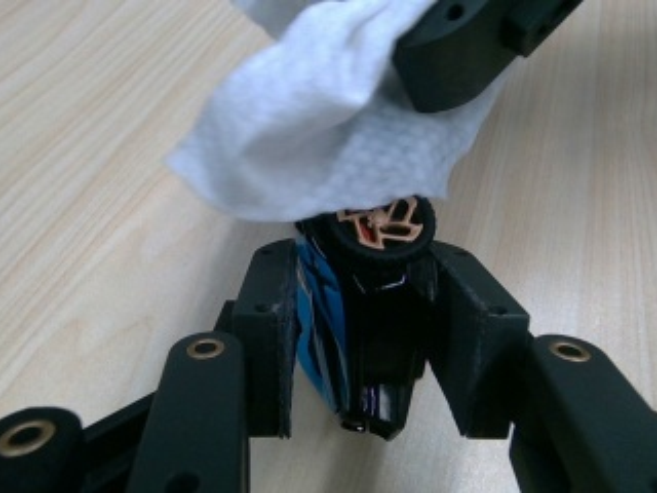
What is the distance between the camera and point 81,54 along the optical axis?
0.217 metres

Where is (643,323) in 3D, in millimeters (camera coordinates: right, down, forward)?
(102, 25, 145)

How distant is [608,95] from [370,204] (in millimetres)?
180

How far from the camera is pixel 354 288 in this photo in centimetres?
8.9

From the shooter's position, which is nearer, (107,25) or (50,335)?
(50,335)

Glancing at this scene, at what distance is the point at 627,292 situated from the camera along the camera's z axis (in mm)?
151

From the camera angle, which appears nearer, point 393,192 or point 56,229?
point 393,192

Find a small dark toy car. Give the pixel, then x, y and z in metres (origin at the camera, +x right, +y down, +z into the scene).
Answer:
(374, 331), at (0.009, 0.017, 0.090)

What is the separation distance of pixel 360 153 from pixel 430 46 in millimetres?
27

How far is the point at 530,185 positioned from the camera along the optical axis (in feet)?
0.579

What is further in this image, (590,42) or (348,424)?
(590,42)

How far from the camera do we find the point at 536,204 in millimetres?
172

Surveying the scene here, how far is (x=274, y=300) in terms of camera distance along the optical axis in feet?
0.251

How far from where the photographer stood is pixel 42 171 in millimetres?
176

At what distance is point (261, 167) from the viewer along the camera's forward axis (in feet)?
0.315

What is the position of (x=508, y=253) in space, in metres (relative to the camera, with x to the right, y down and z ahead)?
(0.064, 0.003, 0.159)

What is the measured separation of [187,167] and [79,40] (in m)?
0.180

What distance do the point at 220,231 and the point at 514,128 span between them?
0.434 feet
